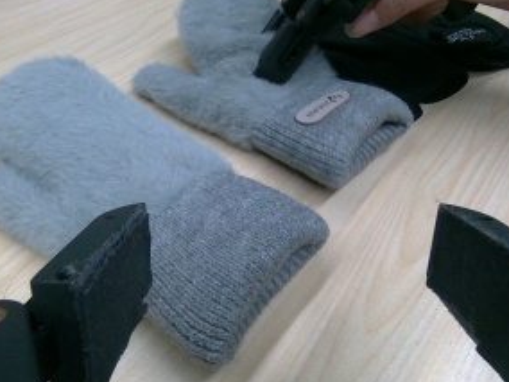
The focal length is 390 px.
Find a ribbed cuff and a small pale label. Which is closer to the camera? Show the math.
Ribbed cuff: at (235, 235), depth ≈ 16.3 cm
Small pale label: at (312, 113), depth ≈ 21.8 cm
Depths: 16.3 < 21.8
Closer to the camera: ribbed cuff
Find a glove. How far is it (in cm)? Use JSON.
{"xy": [88, 155], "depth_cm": 20.5}
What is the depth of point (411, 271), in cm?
18.8
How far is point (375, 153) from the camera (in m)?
0.236
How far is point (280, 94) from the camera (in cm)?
24.0
